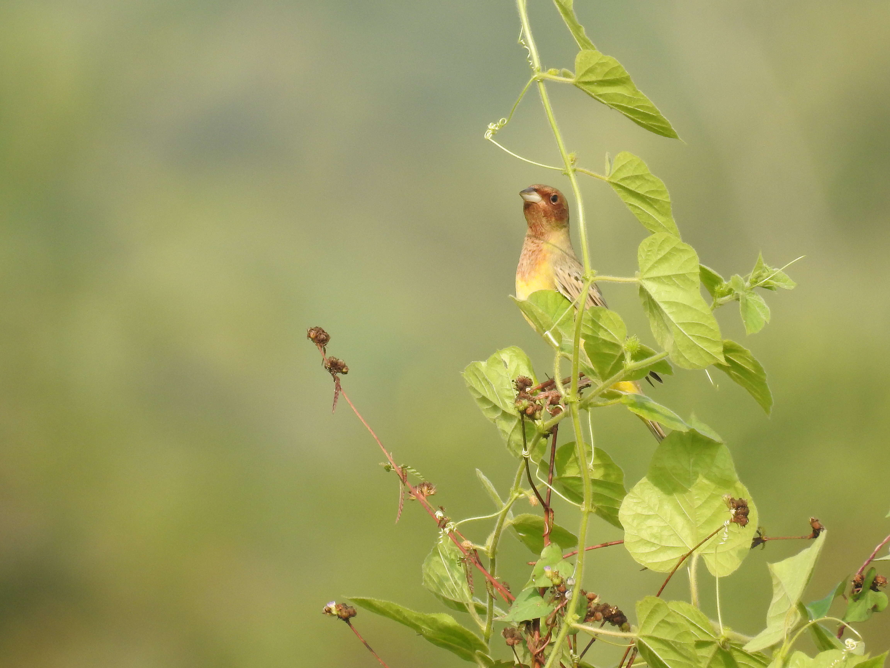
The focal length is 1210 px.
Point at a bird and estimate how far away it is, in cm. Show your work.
Position in the image: (557, 263)
Opposite edges: (521, 192), (659, 439)
Apparent span = sqrt((659 - 521)^2 + (439 - 192)^2) = 283 px
Physical span: about 15.2 cm
Distance from the camera = focal length * physical span / apparent span = 1210 * 15.2 / 283 = 65.0 cm
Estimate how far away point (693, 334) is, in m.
0.361
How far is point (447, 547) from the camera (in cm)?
40.9
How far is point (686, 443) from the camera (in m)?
0.378
